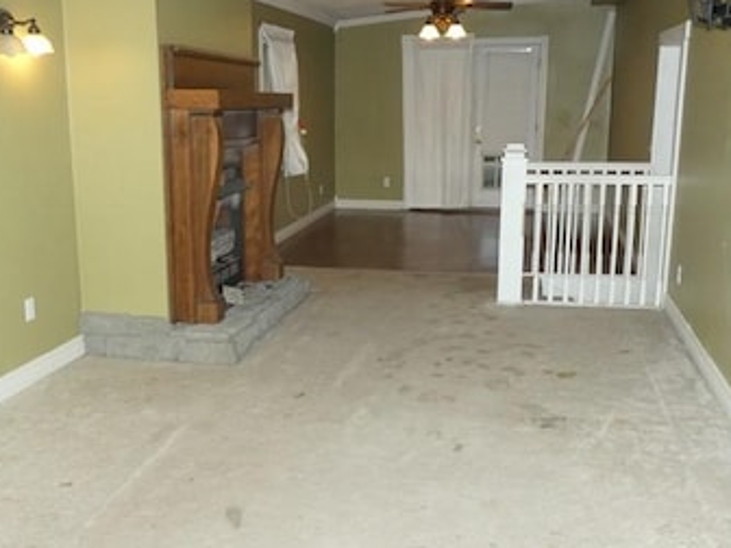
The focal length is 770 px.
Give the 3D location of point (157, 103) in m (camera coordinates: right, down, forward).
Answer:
(-1.10, -0.90, 4.02)

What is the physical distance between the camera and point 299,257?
7.00 meters

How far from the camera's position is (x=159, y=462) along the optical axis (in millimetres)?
3063

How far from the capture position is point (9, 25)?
11.6 feet

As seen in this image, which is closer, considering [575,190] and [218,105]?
[218,105]

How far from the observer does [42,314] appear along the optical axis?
398 centimetres

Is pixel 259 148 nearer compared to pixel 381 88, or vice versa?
pixel 259 148

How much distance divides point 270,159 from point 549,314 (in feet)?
6.92

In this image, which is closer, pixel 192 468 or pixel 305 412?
pixel 192 468

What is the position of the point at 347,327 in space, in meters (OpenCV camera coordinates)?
(-0.12, 0.33, 4.85)

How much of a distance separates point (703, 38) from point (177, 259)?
3.20 meters

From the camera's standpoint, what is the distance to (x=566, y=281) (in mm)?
5437

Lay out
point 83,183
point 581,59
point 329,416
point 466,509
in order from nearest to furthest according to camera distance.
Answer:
point 466,509 < point 329,416 < point 83,183 < point 581,59

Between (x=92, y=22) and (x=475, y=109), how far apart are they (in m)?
6.14

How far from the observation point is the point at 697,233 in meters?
4.43

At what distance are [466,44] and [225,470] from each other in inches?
289

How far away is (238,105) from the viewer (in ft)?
14.3

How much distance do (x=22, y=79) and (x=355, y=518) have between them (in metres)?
2.67

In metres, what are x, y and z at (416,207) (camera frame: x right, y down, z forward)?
(0.63, -0.83, 9.71)

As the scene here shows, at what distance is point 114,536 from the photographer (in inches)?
99.6

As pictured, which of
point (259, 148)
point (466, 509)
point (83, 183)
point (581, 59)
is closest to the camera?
point (466, 509)

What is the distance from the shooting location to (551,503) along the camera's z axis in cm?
277

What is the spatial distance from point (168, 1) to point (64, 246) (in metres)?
1.43
